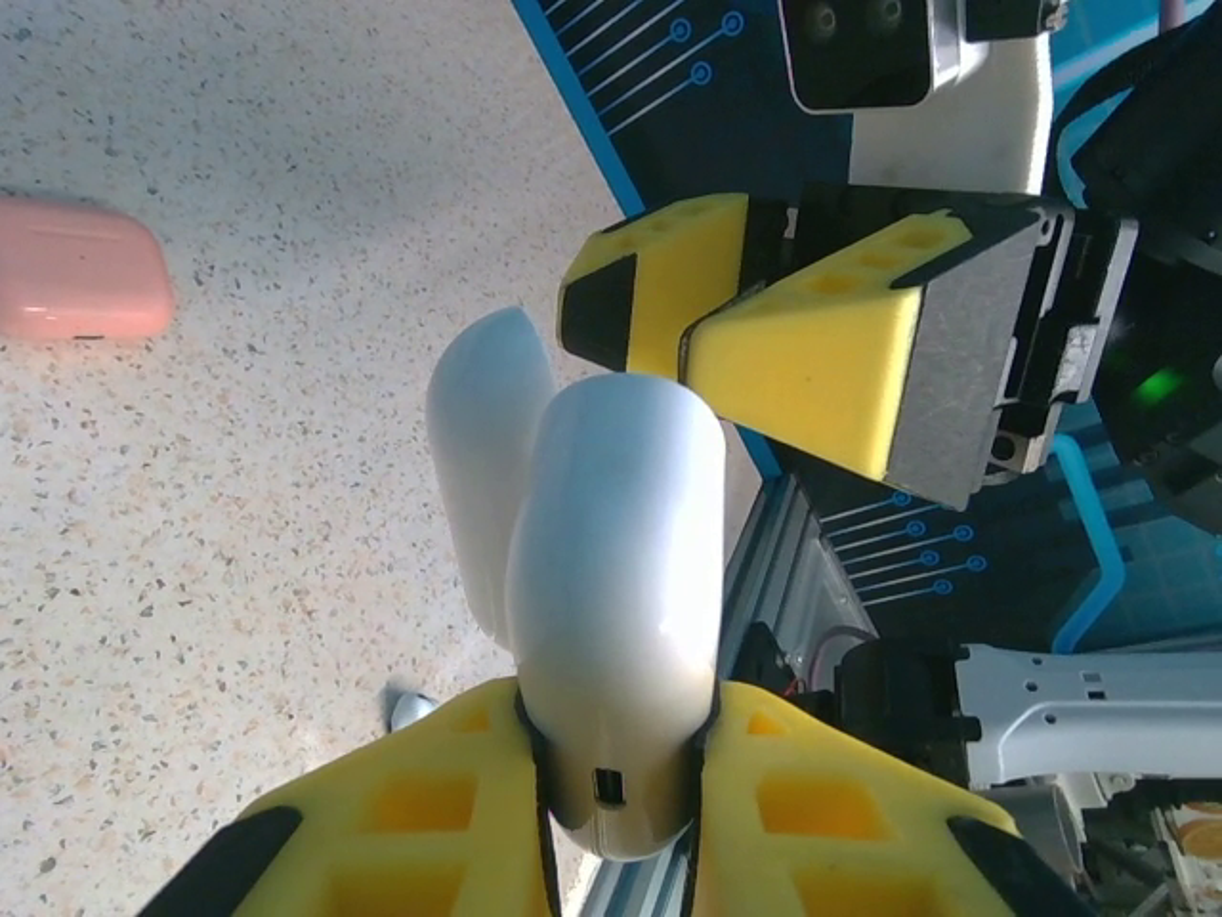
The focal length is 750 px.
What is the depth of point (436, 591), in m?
0.334
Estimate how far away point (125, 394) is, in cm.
25.1
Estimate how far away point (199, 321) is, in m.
0.281
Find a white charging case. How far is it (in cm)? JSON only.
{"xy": [621, 556], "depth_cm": 6.5}
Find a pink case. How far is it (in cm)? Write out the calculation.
Location: (77, 268)
Edge pixels: (87, 201), (87, 339)
Apparent span = 339 - 201 = 138 px
Physical span ~ 4.6 cm
Distance from the camera = focal length * physical span / apparent span = 750 * 4.6 / 138 = 25.0 cm
